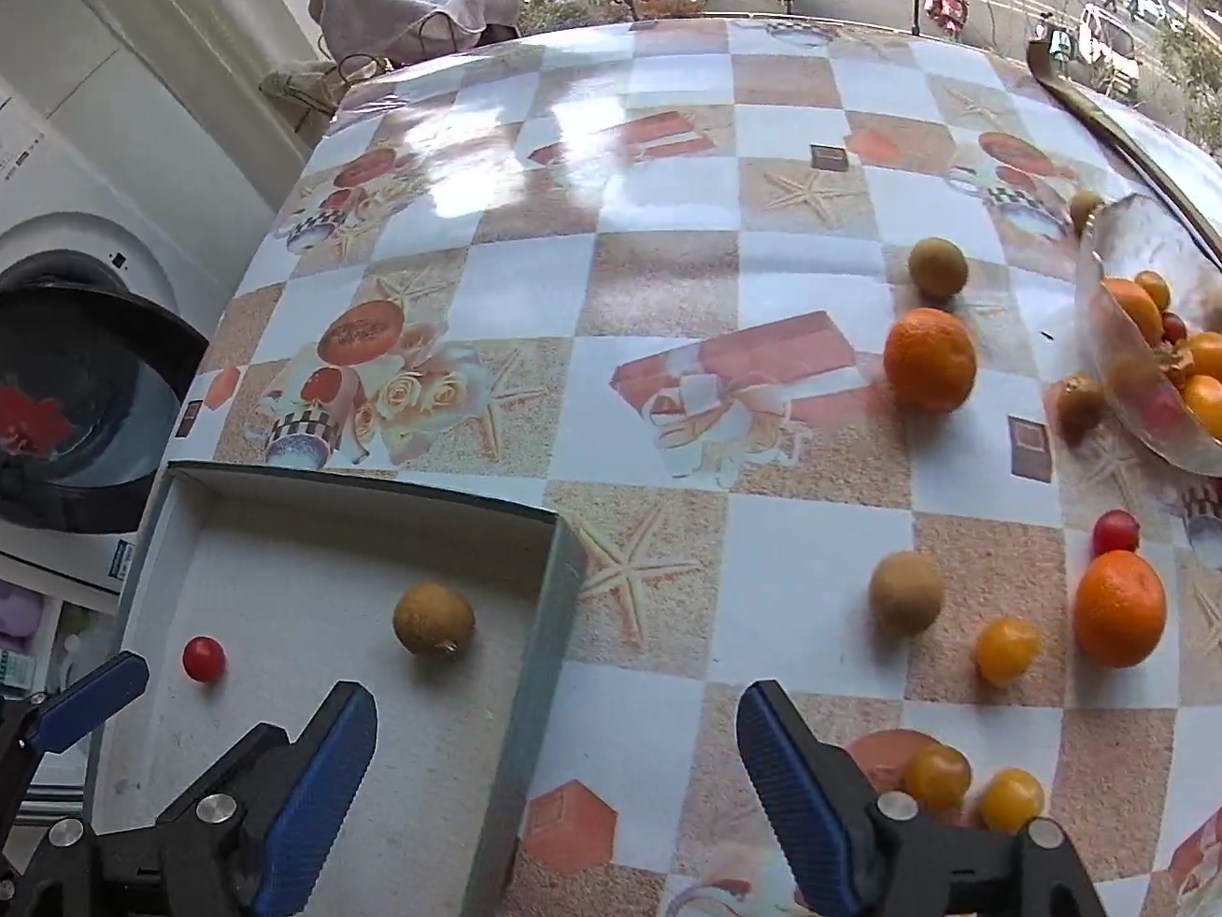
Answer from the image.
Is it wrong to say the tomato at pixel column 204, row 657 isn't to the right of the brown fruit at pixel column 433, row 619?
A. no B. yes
A. no
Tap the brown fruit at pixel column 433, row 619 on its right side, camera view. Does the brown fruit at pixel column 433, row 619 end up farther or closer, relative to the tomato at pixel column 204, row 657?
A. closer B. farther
A. closer
